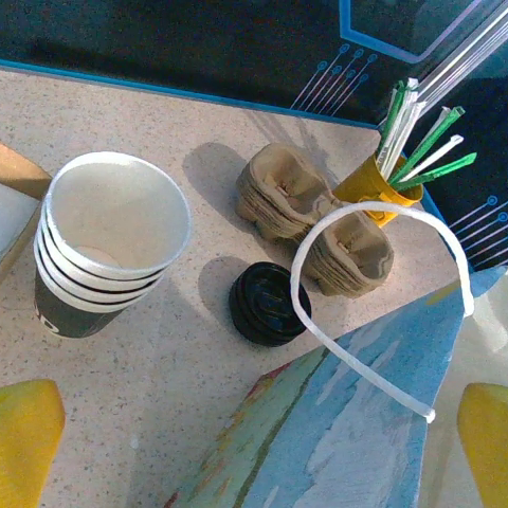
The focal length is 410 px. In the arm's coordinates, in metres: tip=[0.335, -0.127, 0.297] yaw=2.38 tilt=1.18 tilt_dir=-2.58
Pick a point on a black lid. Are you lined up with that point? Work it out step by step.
Black lid: at (260, 306)
Where the gripper would land if it went straight down: (52, 504)
Error right in the picture ≈ 0.151 m
Error up in the picture ≈ 0.191 m
Picture right, in the arm's axes = (cos(yaw), sin(yaw)) = (cos(2.38), sin(2.38)) = (-0.724, 0.690)
Picture up, in the arm's axes = (-sin(yaw), cos(yaw)) = (-0.690, -0.724)
Move = error right * picture right + error up * picture up = 0.151 * (-0.724, 0.690) + 0.191 * (-0.690, -0.724) = (-0.241, -0.034) m
Goal = tip + move = (0.335, -0.127) + (-0.241, -0.034) = (0.094, -0.161) m
Length of the move = sqrt((-0.241)^2 + (-0.034)^2) = 0.243 m
Lined up (within 0.02 m)? 0.243 >= 0.02, so no
